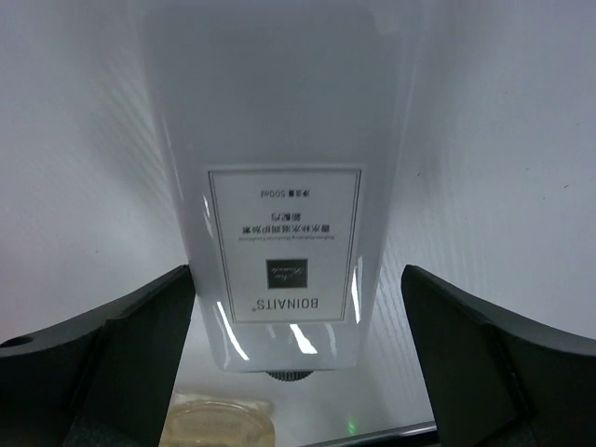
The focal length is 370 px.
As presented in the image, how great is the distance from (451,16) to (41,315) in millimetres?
257

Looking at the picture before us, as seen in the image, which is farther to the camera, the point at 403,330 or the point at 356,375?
the point at 356,375

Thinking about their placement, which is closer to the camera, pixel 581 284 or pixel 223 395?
pixel 581 284

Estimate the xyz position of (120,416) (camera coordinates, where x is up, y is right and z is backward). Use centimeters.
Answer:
(-4.7, -4.5, -8.9)

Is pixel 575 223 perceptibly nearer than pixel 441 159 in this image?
No

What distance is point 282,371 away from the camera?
6.98 inches

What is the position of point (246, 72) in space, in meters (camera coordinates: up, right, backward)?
(0.040, -0.014, -0.095)

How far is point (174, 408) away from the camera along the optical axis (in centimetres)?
26.8

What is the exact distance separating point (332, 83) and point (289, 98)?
0.012m

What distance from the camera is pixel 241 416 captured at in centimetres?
27.5

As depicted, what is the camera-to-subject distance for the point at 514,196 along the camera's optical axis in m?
0.174

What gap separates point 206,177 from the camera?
4.39 inches

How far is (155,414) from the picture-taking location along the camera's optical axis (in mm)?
110

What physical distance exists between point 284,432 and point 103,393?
27.4 centimetres

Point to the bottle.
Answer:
[285,186]

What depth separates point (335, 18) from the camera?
8.9 cm

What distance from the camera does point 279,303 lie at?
0.477 ft

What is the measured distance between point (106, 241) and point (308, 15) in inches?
5.84
